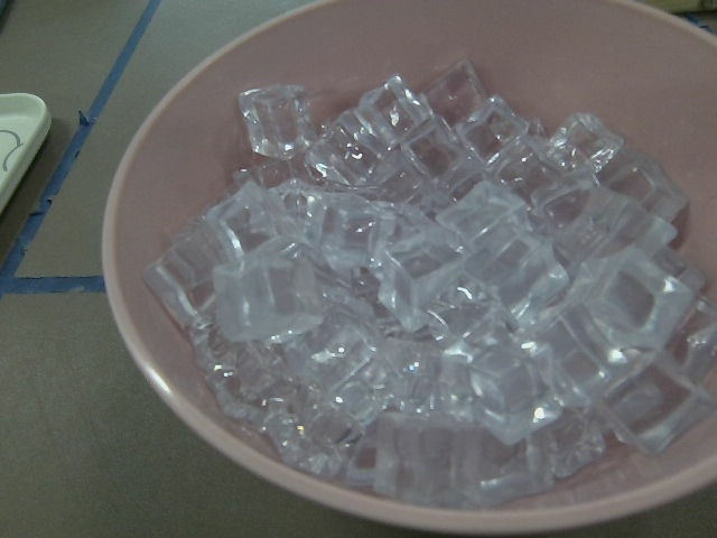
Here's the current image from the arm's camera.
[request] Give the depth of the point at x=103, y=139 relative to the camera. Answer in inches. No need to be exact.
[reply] 13 inches
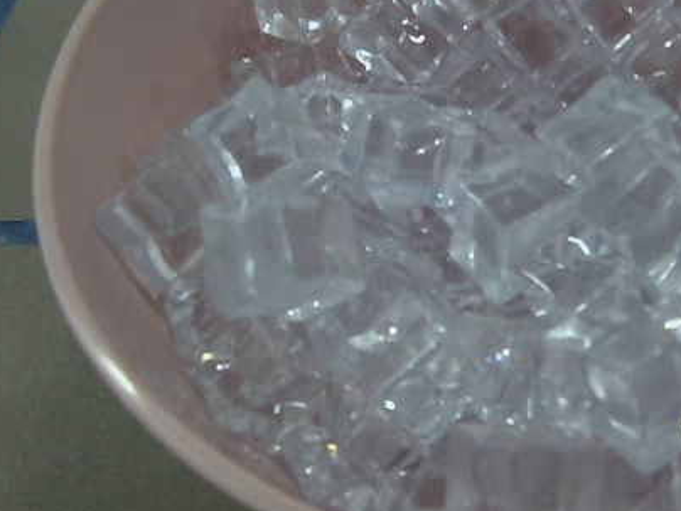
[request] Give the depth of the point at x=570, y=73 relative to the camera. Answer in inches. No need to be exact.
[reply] 8 inches
